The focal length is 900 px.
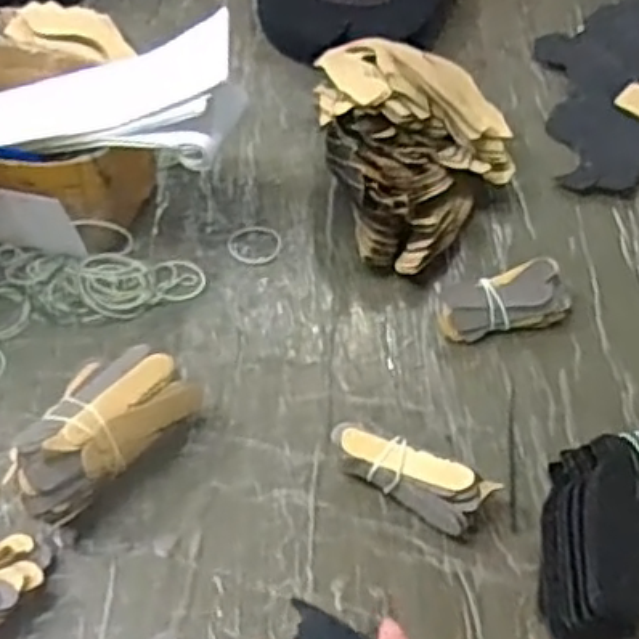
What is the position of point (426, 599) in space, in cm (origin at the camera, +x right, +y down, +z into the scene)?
(5.8, 15.2, 48.9)

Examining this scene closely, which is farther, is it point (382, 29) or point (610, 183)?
point (382, 29)

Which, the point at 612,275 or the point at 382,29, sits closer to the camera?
the point at 612,275

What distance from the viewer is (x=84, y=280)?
62.7 cm

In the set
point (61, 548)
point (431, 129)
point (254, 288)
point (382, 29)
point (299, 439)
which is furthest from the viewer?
point (382, 29)

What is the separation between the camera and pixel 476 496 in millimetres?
508

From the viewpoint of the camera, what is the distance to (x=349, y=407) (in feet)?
1.904

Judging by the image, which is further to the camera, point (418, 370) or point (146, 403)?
point (418, 370)

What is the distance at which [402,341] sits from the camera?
625 millimetres

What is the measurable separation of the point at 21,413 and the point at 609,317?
409 mm

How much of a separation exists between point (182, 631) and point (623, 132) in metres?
0.568

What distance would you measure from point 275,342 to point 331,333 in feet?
0.132

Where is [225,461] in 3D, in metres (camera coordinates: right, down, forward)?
(-0.057, 0.086, 0.545)

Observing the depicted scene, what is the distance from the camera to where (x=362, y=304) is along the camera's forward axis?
64.8 cm

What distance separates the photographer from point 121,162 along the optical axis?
0.648 metres

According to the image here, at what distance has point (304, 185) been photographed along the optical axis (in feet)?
2.422

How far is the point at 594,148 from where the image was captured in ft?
2.556

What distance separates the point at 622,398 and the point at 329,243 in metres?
0.241

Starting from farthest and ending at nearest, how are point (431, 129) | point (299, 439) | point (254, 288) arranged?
point (431, 129) > point (254, 288) > point (299, 439)

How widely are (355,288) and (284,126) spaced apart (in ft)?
0.675

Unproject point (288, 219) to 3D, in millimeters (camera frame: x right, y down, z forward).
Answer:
(-25, -79, 711)

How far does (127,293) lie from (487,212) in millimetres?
291

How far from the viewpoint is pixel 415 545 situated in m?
0.514
